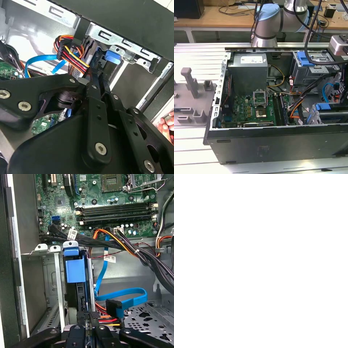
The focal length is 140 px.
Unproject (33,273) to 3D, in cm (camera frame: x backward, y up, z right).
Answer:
(-25.6, -2.2, -9.7)

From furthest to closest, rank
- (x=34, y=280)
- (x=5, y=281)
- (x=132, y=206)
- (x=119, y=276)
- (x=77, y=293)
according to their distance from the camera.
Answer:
(x=119, y=276)
(x=132, y=206)
(x=34, y=280)
(x=77, y=293)
(x=5, y=281)

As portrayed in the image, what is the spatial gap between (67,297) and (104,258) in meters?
0.116

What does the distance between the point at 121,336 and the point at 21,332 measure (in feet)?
0.375

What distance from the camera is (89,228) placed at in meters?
0.299

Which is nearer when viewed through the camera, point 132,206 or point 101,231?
point 101,231

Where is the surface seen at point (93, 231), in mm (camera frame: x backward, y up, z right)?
(-299, 62, 13)

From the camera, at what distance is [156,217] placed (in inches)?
12.11

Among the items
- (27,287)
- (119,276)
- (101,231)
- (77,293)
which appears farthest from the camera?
(119,276)

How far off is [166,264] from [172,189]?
16.7 cm

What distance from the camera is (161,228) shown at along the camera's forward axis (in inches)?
11.77

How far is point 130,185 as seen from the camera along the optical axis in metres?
0.299

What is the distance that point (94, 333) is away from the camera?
11.1cm

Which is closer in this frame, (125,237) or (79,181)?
(125,237)

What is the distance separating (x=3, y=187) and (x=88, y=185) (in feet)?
0.647

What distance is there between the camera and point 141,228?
30.6 centimetres

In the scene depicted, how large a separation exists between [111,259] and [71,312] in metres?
0.129

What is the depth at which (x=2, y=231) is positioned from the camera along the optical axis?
147 mm

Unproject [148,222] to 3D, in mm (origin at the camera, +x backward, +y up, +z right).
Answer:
(-306, 79, 126)

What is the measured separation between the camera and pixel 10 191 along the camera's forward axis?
15.1 cm

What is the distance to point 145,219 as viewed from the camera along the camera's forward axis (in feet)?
0.986

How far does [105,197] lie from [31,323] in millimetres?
273

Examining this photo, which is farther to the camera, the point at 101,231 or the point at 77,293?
the point at 101,231
